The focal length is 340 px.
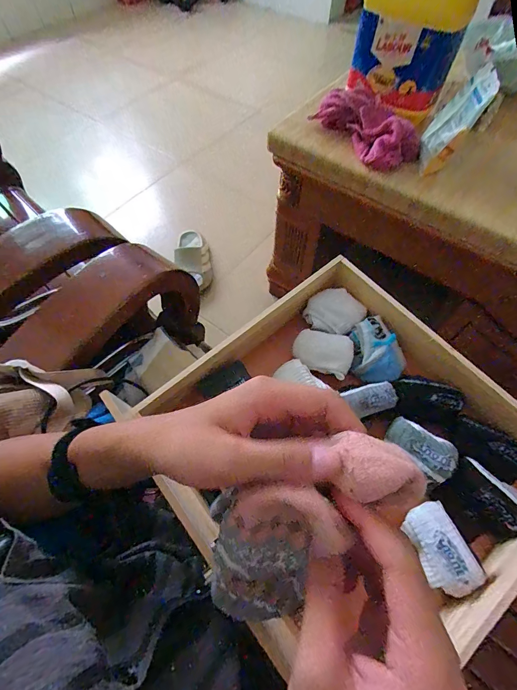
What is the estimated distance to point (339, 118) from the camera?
0.760 m

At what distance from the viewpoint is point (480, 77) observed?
61.7 centimetres

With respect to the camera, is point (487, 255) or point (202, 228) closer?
point (487, 255)

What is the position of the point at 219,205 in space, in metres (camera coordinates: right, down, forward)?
(-0.192, -0.678, 1.660)

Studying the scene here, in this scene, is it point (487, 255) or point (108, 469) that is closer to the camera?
point (108, 469)

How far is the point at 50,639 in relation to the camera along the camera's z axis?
0.726 ft

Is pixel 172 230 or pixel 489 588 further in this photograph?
pixel 172 230

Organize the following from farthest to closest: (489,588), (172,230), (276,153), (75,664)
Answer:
(172,230) > (276,153) > (489,588) > (75,664)

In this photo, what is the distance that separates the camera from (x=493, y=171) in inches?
29.33

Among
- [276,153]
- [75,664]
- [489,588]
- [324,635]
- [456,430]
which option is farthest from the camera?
[276,153]

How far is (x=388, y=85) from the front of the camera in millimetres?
723

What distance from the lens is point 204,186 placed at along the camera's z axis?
1692 mm

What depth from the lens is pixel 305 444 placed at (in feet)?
0.677

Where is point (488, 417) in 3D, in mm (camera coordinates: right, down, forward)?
(295, 92, 438)

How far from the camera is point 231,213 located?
64.83 inches

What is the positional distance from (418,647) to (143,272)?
0.553m

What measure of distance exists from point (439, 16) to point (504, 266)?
488mm

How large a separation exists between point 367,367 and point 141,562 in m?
0.374

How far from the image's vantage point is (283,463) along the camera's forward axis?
0.673ft

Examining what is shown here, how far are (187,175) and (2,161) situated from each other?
32.96 inches

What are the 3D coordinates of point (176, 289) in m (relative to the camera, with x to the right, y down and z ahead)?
(-0.146, -0.099, 0.605)

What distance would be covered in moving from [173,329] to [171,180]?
1.344 metres

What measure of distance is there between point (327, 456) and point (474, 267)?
70.6 cm
